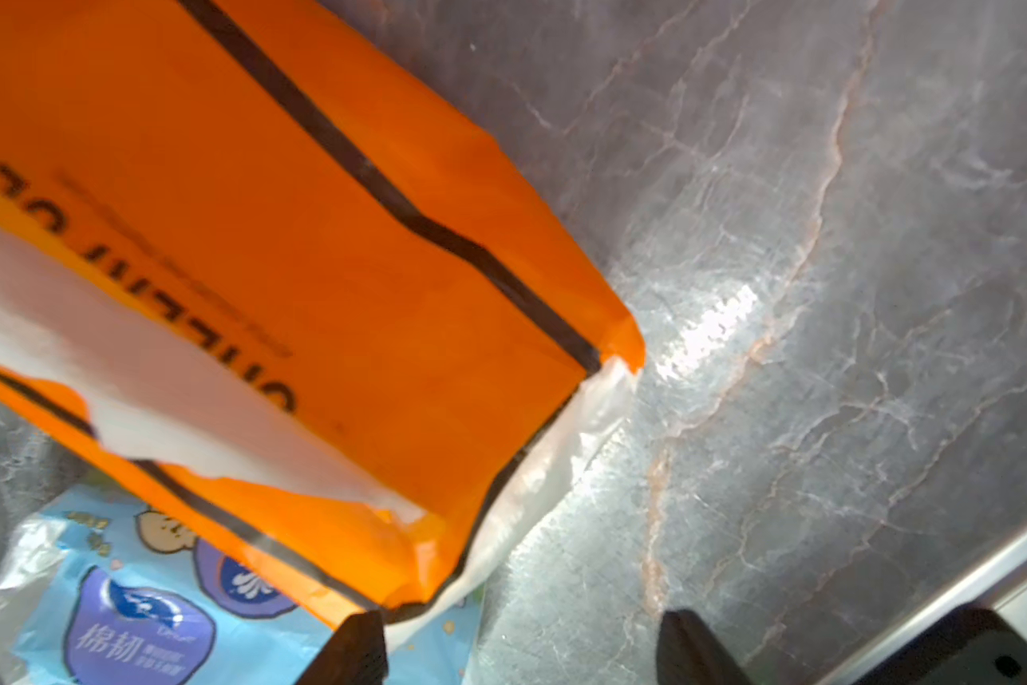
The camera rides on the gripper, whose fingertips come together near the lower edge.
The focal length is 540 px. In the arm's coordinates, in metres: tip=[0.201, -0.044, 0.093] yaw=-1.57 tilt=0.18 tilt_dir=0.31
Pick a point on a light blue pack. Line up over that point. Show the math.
Light blue pack: pixel (152, 651)
Where the gripper would land: (532, 420)
Error right in the picture ≈ -0.119 m
Error up in the picture ≈ -0.062 m
Picture right, in the arm's axes = (cos(yaw), sin(yaw)) = (cos(-1.57), sin(-1.57)) = (0.001, -1.000)
Picture up, in the arm's axes = (-sin(yaw), cos(yaw)) = (1.000, 0.001)
Move = error right · picture right + error up · picture up = -0.119 · (0.001, -1.000) + (-0.062) · (1.000, 0.001) = (-0.062, 0.119) m
Target = tip + move = (0.201, -0.044) + (-0.062, 0.119) = (0.139, 0.075) m
Length of the move = √((-0.062)² + 0.119²) = 0.134 m
Lined up before the move (within 0.02 m)? 0.134 ≥ 0.02, so no
